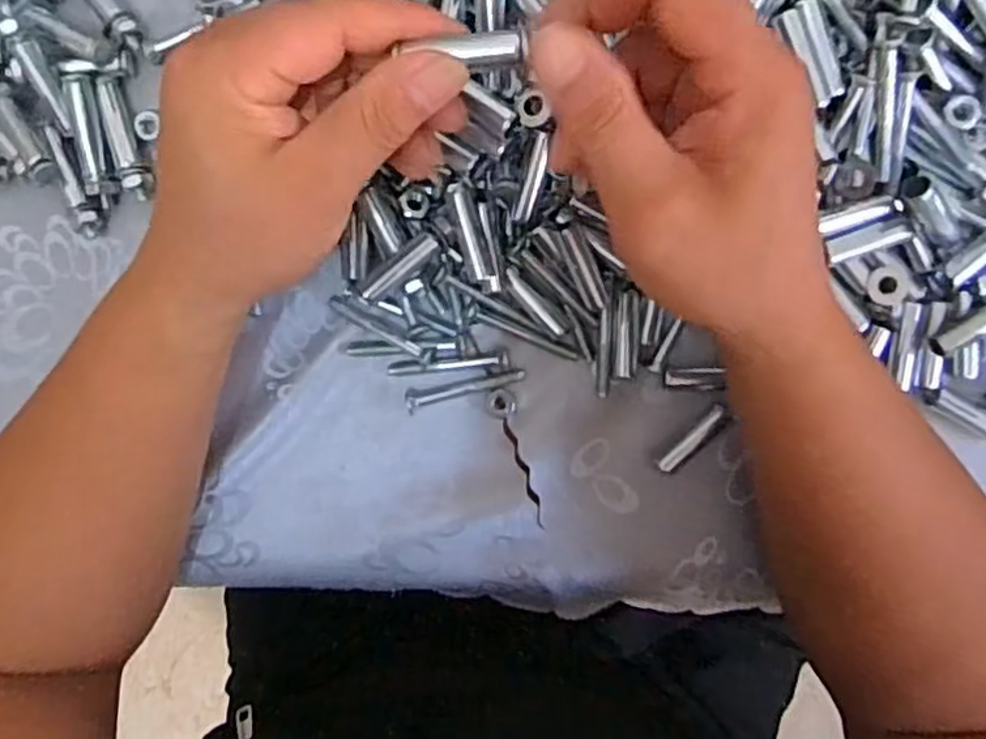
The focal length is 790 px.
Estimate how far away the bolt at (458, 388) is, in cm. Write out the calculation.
Opposite edges: (406, 402), (524, 371)
Actual size ≈ 5.7 cm
Size in pixels = √((524 - 406)² + (402 - 371)²) = 122 px
Depth = focal length × actual size / size in pixels = 790 × 5.7 / 122 = 36.9 cm
